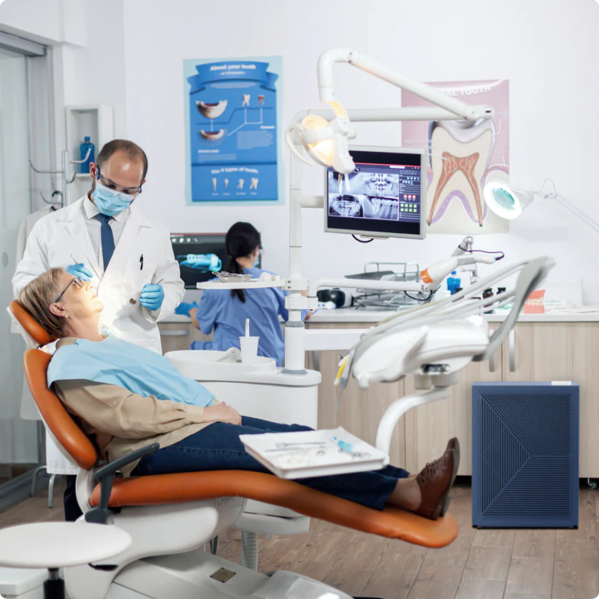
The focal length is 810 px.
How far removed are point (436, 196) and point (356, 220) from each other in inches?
59.8

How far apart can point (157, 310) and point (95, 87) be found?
165cm

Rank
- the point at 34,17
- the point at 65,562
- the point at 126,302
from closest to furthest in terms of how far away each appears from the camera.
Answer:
the point at 65,562 → the point at 126,302 → the point at 34,17

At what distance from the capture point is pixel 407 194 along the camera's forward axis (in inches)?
99.9

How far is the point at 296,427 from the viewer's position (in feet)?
7.16

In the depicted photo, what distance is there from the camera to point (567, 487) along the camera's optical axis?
3.12m

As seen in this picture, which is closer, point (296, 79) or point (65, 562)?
point (65, 562)

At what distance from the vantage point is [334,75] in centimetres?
406

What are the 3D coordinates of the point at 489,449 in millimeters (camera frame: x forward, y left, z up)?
(3145, -733, -581)

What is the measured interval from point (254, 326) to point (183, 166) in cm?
126

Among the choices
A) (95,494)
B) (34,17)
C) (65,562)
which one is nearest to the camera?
(65,562)

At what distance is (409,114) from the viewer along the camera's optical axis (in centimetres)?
252

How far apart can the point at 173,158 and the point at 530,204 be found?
5.99ft

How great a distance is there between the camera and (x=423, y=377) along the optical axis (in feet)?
5.74

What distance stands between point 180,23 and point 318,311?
1.70 m

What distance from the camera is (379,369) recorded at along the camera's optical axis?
1.66 m

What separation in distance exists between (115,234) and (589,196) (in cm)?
228

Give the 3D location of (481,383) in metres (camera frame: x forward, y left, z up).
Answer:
(3.26, -0.73, -0.34)

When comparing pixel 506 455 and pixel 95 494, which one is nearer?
pixel 95 494

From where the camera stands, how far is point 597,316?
11.4 ft

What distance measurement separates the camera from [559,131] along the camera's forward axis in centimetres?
389

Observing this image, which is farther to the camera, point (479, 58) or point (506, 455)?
point (479, 58)

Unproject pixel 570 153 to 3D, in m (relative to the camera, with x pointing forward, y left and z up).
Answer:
(3.89, -1.30, 0.70)
